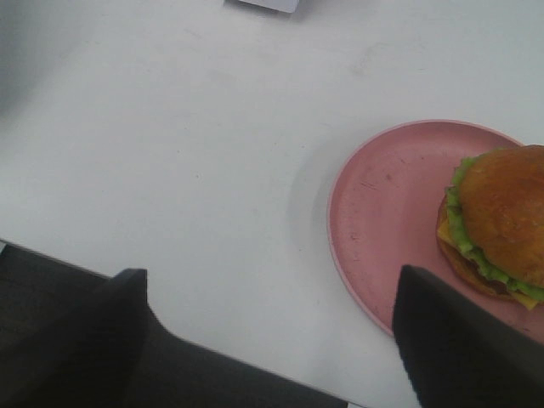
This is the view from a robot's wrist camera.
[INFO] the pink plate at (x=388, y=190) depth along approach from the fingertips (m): 0.243
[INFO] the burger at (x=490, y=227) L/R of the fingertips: right
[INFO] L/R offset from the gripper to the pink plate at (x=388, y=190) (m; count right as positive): 0.106
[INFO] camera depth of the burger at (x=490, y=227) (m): 0.275
